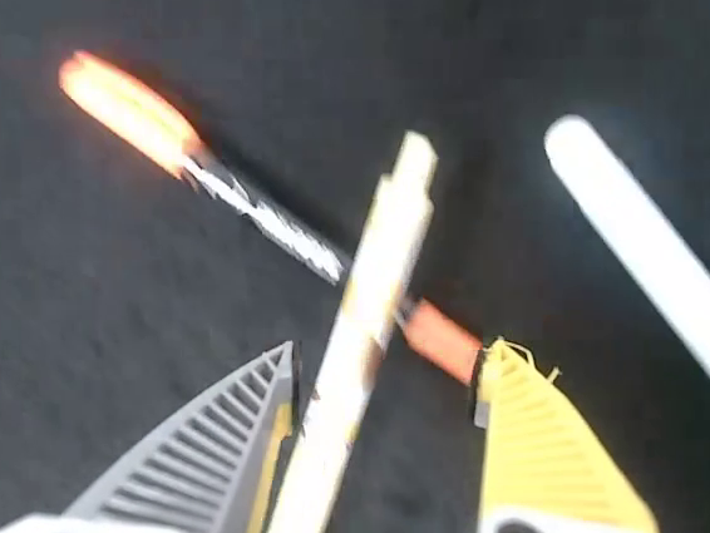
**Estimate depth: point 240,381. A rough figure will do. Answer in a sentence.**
Its depth is about 110 mm.

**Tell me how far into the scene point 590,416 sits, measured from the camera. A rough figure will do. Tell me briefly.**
Around 147 mm.

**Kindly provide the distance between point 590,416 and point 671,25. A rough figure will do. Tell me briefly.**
Best guess: 98 mm.

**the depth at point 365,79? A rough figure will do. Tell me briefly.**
Approximately 155 mm.

